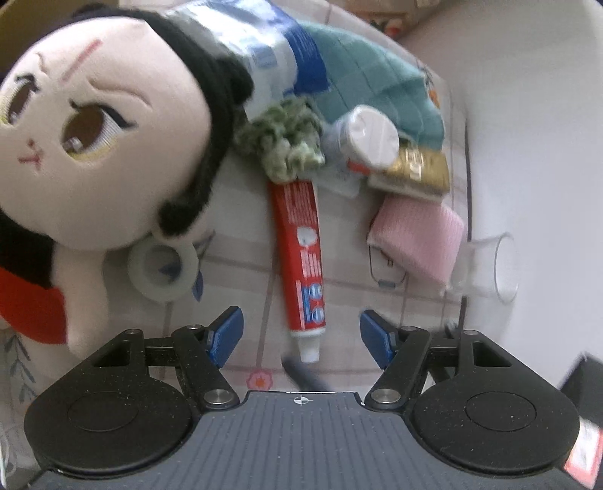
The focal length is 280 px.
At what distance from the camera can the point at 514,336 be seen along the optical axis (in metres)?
0.251

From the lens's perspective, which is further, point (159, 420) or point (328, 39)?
point (328, 39)

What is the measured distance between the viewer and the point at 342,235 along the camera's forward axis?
0.235 metres

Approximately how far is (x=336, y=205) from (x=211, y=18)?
0.180 m

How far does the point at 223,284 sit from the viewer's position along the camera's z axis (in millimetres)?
190

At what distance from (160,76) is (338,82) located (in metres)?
0.165

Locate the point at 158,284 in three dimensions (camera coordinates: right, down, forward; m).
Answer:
(-0.095, 0.024, 0.169)

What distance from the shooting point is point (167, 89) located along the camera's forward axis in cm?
9.1

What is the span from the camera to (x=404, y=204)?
0.236m

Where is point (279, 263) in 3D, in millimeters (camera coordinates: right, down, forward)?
(-17, 11, 209)

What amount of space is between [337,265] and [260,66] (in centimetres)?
16.2

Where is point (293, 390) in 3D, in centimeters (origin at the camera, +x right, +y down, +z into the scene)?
(-0.7, 11.1, 20.2)

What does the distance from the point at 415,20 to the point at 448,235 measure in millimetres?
525

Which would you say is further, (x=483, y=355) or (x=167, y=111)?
(x=167, y=111)

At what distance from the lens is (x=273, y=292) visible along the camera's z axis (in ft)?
0.675

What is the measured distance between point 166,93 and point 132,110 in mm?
16

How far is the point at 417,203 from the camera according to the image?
23.9 centimetres

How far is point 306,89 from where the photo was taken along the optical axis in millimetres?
188

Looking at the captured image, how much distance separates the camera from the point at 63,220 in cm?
8.0

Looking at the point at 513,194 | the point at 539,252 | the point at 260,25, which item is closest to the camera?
the point at 260,25

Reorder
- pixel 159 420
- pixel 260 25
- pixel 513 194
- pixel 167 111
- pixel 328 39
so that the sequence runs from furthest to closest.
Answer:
pixel 513 194, pixel 328 39, pixel 260 25, pixel 167 111, pixel 159 420

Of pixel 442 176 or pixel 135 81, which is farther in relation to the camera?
pixel 442 176

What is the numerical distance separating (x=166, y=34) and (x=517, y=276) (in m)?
0.372
